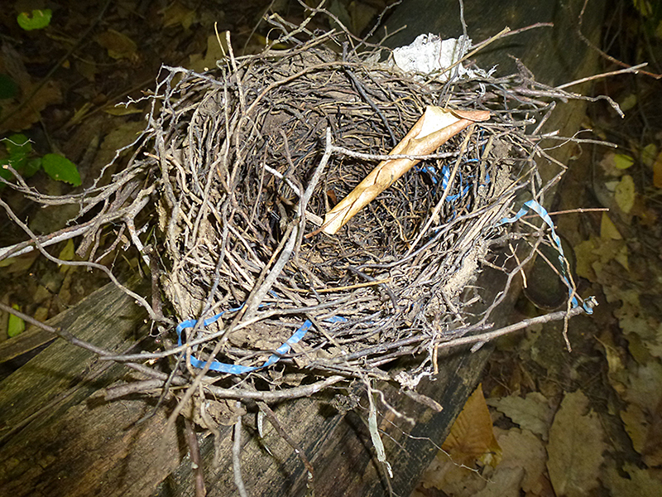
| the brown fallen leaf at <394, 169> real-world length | 80 mm |
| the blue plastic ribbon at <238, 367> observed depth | 153 mm |
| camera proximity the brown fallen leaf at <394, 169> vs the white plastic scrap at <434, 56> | the brown fallen leaf |
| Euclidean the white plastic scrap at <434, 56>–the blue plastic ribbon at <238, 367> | 171 mm |
